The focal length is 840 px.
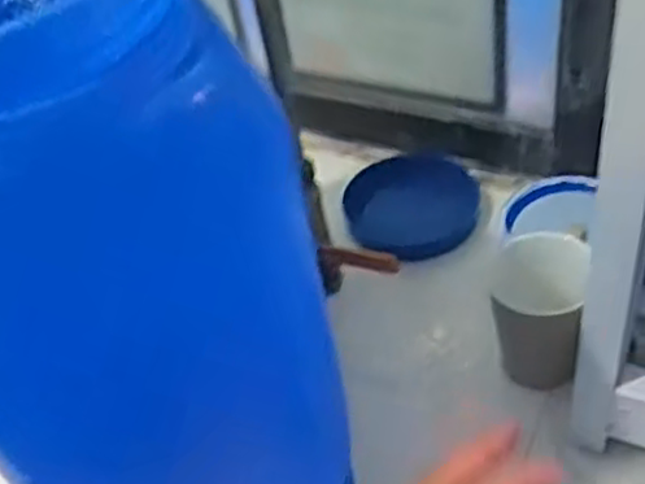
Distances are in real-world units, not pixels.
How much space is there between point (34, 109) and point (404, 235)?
51.3 centimetres

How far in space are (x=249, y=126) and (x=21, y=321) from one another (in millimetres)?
123

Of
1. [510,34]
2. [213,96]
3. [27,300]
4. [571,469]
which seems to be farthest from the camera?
[510,34]

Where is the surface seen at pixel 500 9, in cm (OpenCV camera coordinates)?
(14.9, -19.4, 70.4)

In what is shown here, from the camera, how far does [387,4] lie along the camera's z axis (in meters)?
0.761

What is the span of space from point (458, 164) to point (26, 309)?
0.529 metres

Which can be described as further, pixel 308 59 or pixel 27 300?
pixel 308 59

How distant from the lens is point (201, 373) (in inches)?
15.59

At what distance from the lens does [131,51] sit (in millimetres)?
278

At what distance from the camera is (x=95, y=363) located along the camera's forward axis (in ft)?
1.243

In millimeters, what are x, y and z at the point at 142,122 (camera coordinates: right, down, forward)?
(-59, -39, 287)

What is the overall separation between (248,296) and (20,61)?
6.02 inches

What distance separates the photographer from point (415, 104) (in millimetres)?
808

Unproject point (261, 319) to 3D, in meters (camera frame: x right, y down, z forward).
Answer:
(-0.027, 0.036, 0.387)

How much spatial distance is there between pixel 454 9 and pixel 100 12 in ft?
1.686

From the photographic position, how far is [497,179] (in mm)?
786

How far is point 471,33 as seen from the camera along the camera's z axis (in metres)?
0.737

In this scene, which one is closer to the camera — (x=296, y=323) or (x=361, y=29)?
(x=296, y=323)

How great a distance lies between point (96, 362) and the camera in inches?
14.91

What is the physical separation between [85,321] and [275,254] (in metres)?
0.084

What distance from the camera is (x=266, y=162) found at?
1.127 feet

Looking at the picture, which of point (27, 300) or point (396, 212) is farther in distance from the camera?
point (396, 212)

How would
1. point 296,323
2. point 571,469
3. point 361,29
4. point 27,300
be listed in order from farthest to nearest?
point 361,29, point 571,469, point 296,323, point 27,300
